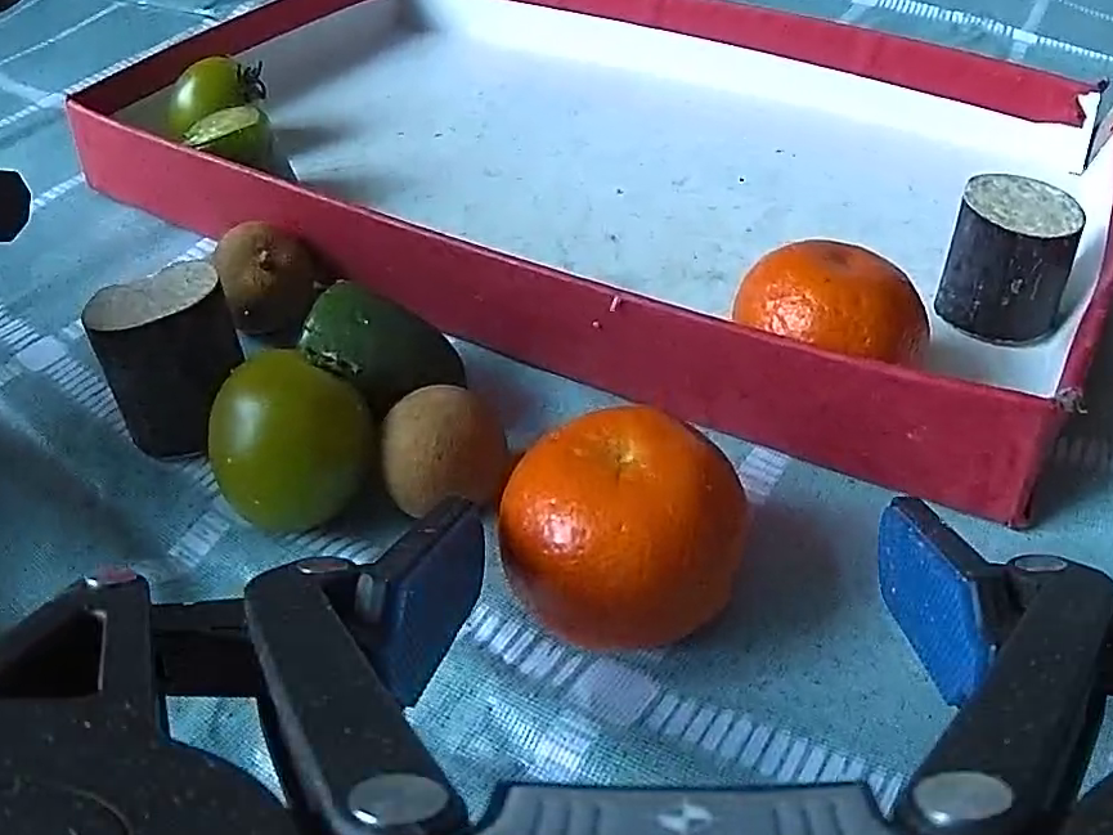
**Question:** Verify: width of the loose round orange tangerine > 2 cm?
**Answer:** Yes.

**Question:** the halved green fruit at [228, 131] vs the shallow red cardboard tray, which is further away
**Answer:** The halved green fruit.

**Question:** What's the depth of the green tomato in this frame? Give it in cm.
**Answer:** 16.6 cm.

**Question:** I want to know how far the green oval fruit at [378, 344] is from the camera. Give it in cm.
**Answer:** 19.5 cm.

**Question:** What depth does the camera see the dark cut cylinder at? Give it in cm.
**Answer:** 18.3 cm.

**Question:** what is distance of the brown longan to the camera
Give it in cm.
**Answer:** 17.6 cm.

